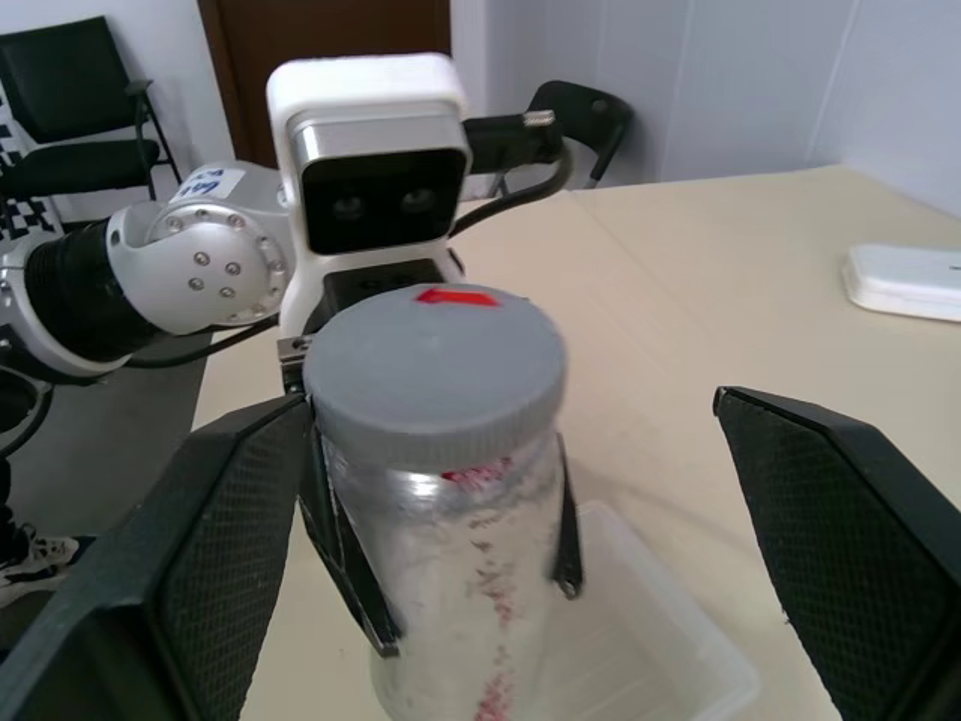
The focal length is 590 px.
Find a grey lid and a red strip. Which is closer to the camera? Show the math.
Grey lid: at (442, 383), depth ≈ 10.0 cm
Red strip: at (431, 296), depth ≈ 12.7 cm
Compare the depths: 10.0 < 12.7
Closer to the camera: grey lid
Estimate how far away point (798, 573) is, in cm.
7.9
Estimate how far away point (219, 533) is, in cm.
6.6
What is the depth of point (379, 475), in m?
0.101
